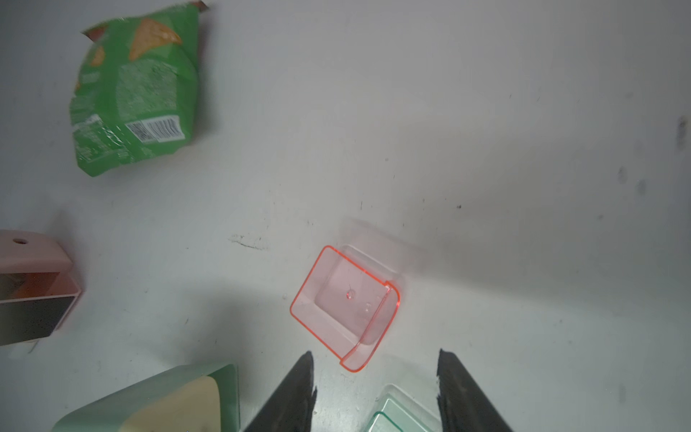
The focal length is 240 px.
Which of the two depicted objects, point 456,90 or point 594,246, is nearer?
point 594,246

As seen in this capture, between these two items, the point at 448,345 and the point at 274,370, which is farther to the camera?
the point at 274,370

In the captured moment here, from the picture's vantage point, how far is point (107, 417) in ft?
0.398

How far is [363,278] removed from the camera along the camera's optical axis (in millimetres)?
187

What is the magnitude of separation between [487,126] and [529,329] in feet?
0.456

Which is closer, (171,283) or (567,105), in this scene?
(567,105)

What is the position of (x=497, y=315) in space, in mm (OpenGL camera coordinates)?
(95, -59, -166)

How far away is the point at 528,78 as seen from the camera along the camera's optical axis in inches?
7.28

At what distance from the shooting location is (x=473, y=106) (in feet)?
0.624

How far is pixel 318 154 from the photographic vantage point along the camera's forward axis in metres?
0.210

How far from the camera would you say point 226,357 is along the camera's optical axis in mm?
201

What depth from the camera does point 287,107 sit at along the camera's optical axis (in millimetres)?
223

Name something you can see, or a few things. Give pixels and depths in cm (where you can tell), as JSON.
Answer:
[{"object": "white table", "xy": [486, 112], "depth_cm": 18.7}, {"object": "pink pencil sharpener", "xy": [34, 269]}, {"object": "pink see-through tray", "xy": [346, 302]}]

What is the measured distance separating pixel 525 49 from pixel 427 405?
10.20 inches

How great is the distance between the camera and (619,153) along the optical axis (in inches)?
6.52

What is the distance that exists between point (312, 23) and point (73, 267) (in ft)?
1.086

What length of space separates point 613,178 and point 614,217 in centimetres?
2.6

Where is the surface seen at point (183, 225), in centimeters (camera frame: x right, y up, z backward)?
(-16.4, -0.1, -22.7)
